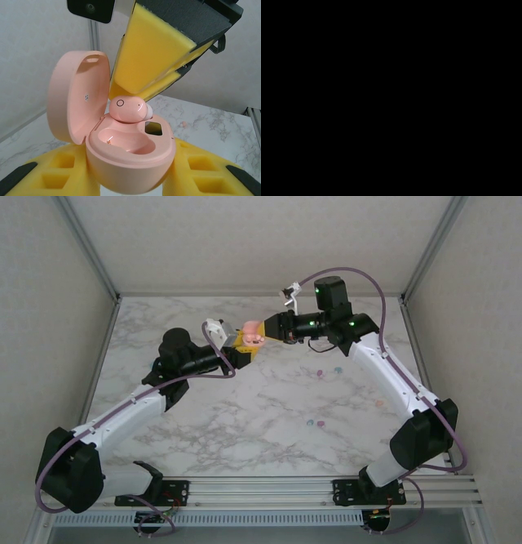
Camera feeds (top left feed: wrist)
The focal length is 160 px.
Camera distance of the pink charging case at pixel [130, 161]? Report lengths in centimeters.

5.3 centimeters

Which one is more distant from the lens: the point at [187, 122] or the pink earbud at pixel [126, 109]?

the point at [187, 122]

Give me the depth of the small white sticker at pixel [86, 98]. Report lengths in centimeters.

8.1 centimeters

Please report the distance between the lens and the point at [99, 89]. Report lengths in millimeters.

93 millimeters

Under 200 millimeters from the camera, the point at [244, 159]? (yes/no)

no

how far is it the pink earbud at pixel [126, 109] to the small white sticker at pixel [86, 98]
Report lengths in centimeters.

2.1 centimeters

